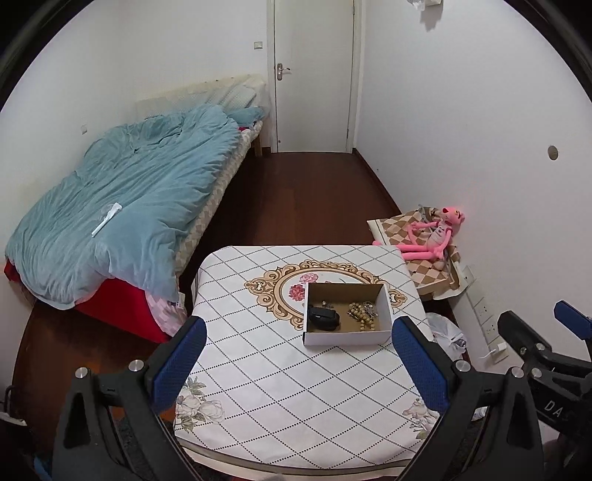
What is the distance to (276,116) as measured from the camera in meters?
2.10

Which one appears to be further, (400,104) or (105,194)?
(400,104)

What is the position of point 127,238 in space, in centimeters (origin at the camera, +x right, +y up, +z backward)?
(-44.5, 3.5, -47.2)

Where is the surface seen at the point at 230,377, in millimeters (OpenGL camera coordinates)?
(-135, -254, -396)

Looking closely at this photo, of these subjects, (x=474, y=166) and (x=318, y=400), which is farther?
(x=474, y=166)

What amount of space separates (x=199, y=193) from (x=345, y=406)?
0.79 metres

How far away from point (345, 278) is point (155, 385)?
553 millimetres

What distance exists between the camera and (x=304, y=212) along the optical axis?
1.56 meters

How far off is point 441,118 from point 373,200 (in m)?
0.93

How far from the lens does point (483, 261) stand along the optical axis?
67.7 cm

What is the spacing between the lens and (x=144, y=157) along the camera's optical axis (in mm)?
1111

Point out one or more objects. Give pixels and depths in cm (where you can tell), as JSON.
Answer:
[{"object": "pink plush toy", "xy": [433, 237], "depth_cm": 90.6}, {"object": "black case", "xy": [324, 319], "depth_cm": 45.6}, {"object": "white diamond-pattern cloth", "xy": [281, 377], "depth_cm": 40.1}, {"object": "shallow cardboard box", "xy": [346, 338], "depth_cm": 41.9}, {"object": "closed door", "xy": [312, 74], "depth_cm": 176.3}, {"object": "blue quilt", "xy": [122, 207]}]

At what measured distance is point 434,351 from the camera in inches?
2.94

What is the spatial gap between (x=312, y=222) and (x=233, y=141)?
0.72 meters

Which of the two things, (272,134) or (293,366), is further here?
(272,134)

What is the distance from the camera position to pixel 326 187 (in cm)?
183.2

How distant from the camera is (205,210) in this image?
0.82m

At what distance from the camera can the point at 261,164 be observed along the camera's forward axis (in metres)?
2.18
